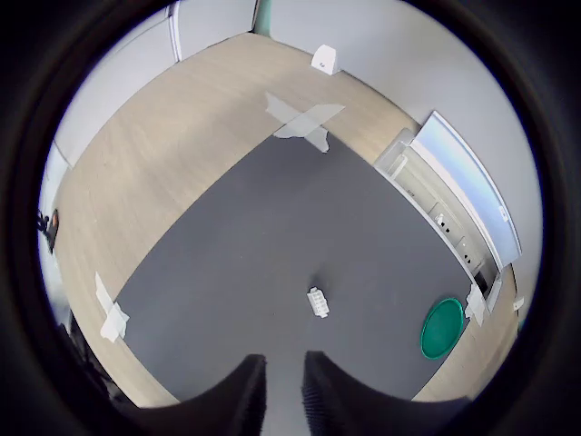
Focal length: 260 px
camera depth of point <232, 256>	25.7 centimetres
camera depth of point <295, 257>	26.0 centimetres
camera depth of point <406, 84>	27.1 centimetres
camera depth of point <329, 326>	24.2 centimetres
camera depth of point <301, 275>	25.5 centimetres
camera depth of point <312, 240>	26.6 centimetres
